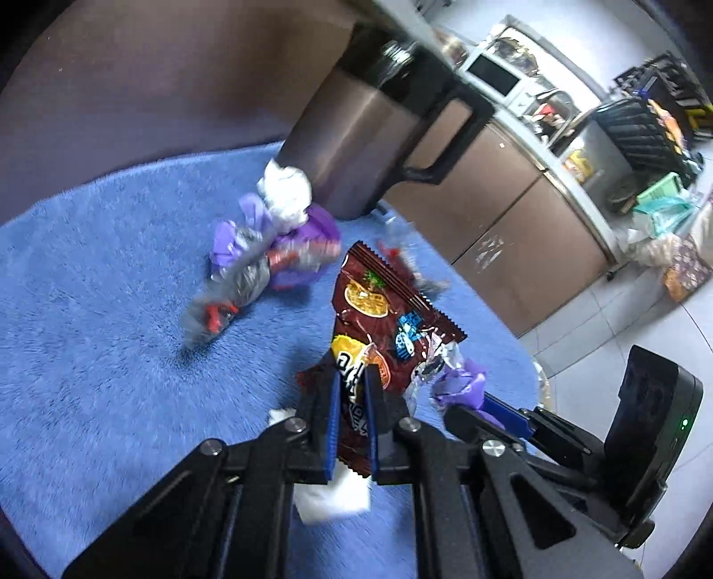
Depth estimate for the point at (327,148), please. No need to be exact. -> ~27 cm
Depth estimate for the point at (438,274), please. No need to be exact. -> ~39 cm
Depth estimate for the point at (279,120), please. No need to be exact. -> ~36 cm
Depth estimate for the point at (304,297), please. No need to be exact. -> ~24 cm
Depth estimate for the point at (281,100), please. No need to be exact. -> ~32 cm
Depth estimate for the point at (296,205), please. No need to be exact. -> ~25 cm
